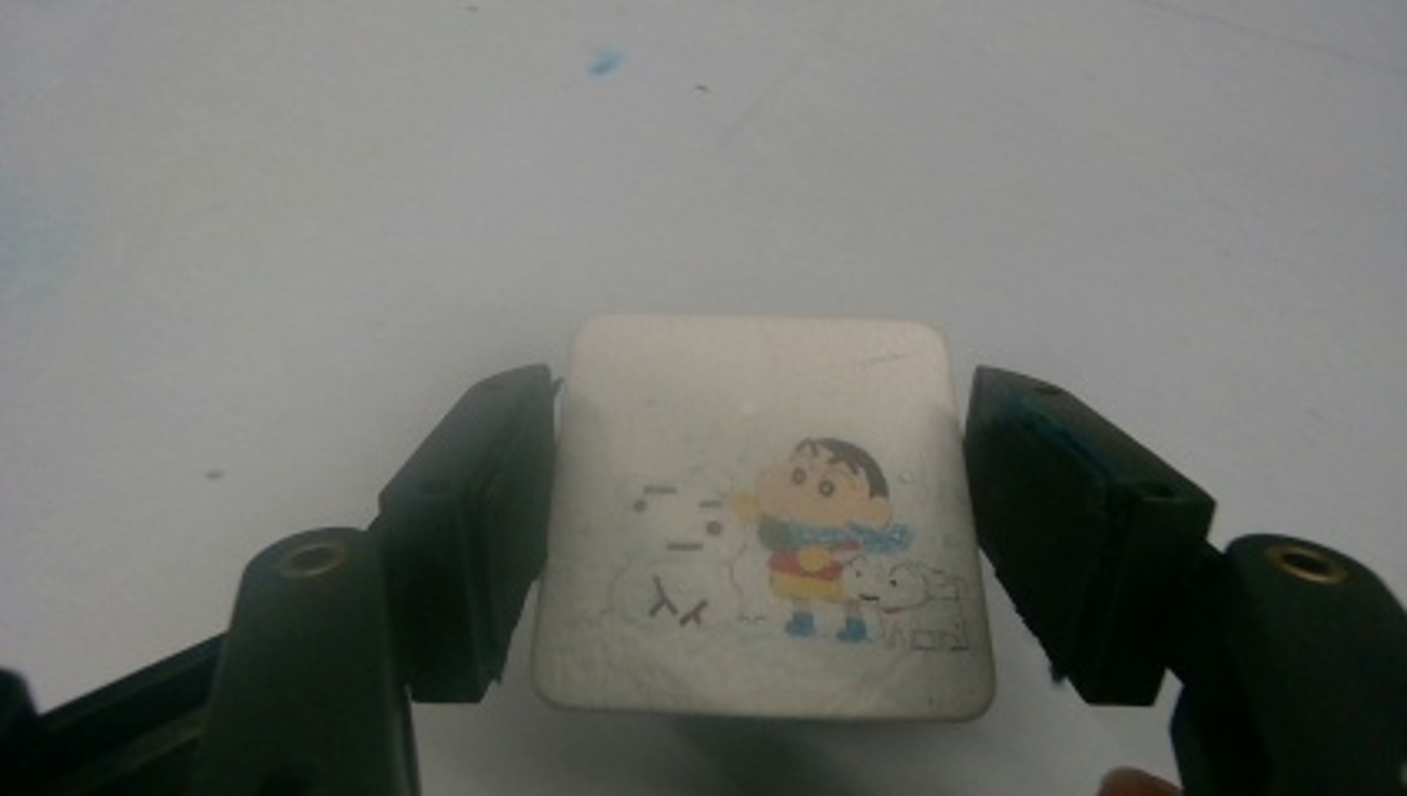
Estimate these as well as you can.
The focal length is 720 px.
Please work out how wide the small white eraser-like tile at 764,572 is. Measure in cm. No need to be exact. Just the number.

5

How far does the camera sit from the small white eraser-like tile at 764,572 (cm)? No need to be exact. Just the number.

8

